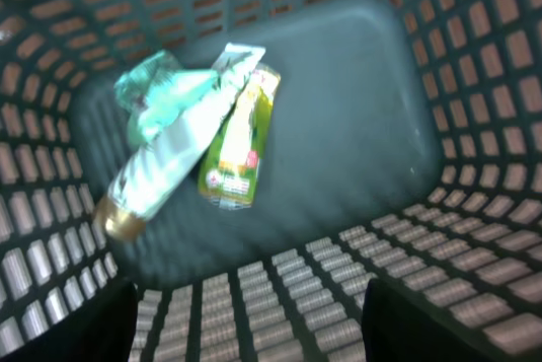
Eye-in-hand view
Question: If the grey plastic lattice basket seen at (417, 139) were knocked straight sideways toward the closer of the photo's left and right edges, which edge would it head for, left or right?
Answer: right

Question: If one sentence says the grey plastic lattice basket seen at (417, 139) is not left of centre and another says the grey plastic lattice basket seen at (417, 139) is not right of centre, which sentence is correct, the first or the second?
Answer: the first

